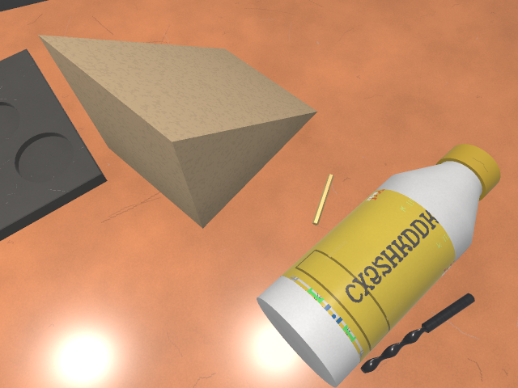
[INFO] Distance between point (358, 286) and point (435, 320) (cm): 6.8
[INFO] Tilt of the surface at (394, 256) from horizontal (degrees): 9
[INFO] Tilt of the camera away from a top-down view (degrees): 25
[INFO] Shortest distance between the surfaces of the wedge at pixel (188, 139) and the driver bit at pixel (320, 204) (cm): 3.4
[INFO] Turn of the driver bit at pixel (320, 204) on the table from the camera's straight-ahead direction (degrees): 21
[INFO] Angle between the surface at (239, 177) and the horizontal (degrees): 90
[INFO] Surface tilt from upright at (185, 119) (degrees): 49
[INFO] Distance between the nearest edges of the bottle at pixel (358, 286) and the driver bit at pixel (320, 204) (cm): 1.9
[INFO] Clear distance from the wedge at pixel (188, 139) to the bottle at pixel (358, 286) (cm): 5.5
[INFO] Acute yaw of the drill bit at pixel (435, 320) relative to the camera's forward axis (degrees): 60
